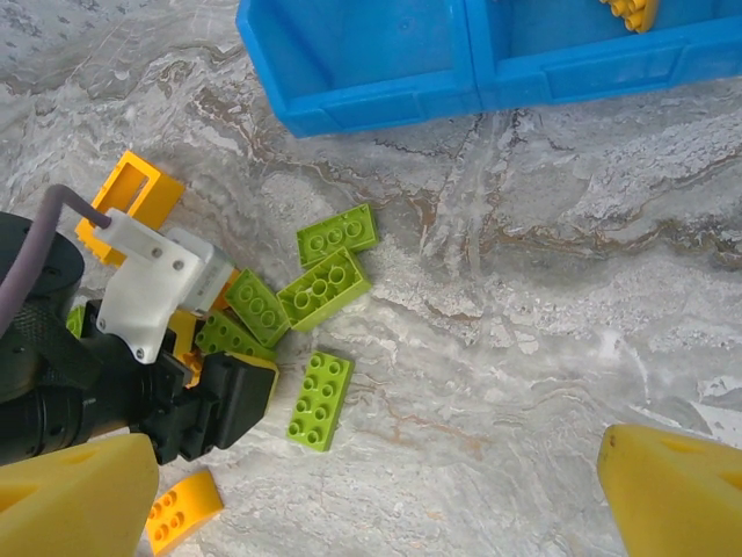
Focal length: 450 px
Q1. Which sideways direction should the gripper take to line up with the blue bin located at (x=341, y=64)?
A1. left

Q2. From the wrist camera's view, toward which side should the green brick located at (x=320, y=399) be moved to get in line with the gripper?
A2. right

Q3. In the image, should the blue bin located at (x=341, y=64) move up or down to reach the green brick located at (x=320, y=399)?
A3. down

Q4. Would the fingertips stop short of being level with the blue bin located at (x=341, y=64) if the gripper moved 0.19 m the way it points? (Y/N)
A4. Y.

